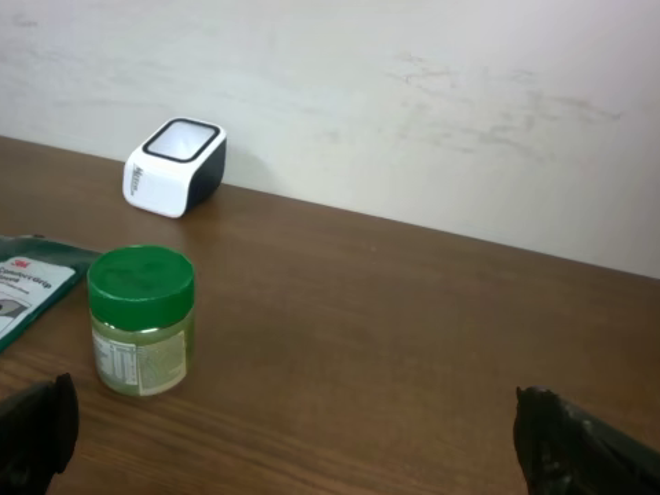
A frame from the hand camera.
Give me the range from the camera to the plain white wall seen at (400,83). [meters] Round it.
0.54m
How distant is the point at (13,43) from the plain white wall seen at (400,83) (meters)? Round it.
0.55m
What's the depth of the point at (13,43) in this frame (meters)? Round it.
0.59m
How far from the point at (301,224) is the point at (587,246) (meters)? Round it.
0.37m
